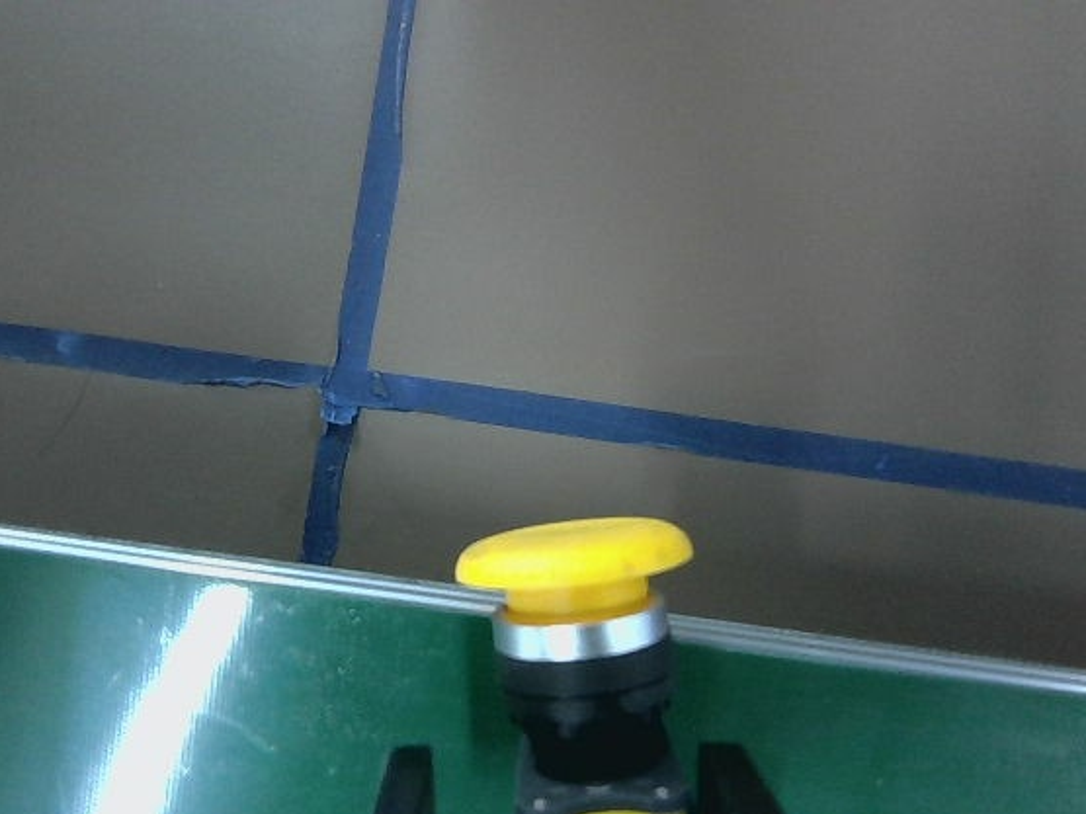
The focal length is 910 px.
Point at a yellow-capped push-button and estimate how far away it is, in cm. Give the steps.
Position in the image: (573, 570)
Endpoints: (466, 583), (688, 559)
Apparent size = sqrt((688 - 466)^2 + (583 - 559)^2) = 223 px
True size ≈ 3.8 cm
Depth = focal length * true size / apparent size = 910 * 3.8 / 223 = 15.5 cm
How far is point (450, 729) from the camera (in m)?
0.18
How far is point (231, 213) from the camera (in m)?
0.25
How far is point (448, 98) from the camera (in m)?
0.25
